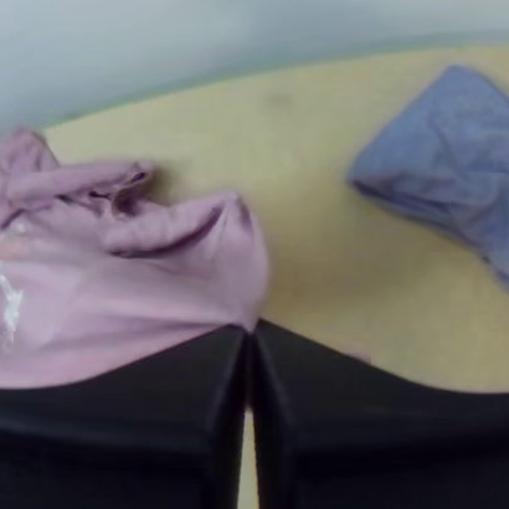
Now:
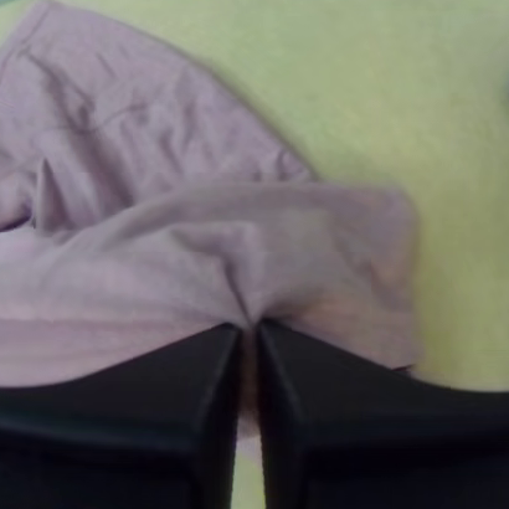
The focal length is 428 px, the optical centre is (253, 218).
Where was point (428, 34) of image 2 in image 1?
[293, 144]
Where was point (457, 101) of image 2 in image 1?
[308, 196]
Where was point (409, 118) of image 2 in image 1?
[270, 216]
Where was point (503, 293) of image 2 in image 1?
[337, 335]
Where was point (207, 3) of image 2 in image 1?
[141, 140]
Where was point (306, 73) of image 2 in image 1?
[202, 192]
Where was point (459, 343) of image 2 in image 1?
hidden
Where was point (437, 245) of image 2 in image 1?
[285, 304]
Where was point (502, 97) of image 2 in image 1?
[347, 186]
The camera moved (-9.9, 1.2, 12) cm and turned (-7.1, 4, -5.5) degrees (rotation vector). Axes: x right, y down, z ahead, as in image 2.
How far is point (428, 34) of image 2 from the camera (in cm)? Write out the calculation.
Same point in image 1: (293, 144)
Lens distortion: too large to triangulate
Depth by eye ≈ 24.9 cm
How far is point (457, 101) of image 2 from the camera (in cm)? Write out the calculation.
Same point in image 1: (308, 196)
Lens distortion: too large to triangulate
Depth by eye ≈ 23.2 cm
